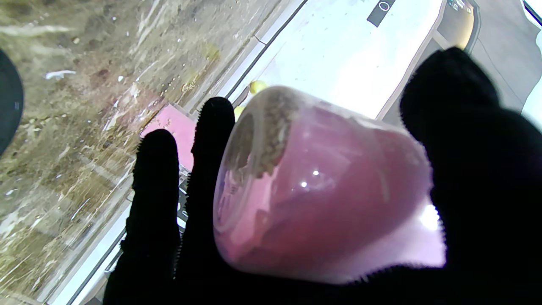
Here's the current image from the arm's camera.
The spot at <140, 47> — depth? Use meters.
0.154
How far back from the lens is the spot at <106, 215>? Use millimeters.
357
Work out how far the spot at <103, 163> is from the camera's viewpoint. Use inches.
8.7
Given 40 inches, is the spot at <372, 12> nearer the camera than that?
yes
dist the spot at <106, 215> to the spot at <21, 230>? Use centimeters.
20.6
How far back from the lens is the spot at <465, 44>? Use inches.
25.3
